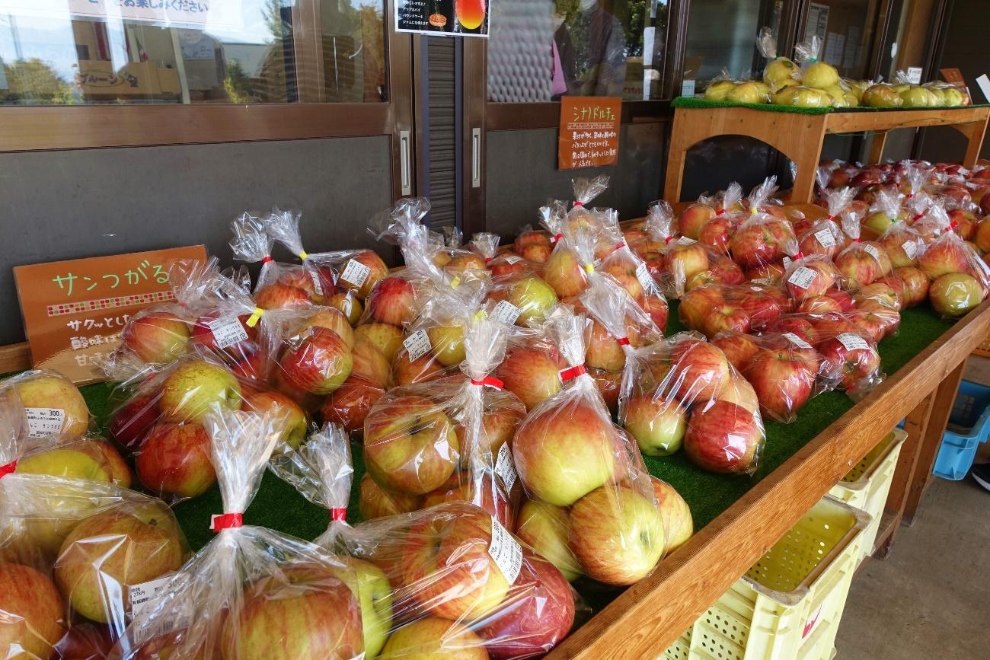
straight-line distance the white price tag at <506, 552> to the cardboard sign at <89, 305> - 0.83 metres.
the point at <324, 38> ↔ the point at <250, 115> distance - 0.21 metres.
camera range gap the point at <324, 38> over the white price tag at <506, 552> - 0.79 metres.
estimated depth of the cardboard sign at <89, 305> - 1.20 metres.
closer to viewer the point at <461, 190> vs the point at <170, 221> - The point at <170, 221>.
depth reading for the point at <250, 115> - 1.37 metres.
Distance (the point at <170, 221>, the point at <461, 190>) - 0.60 metres.
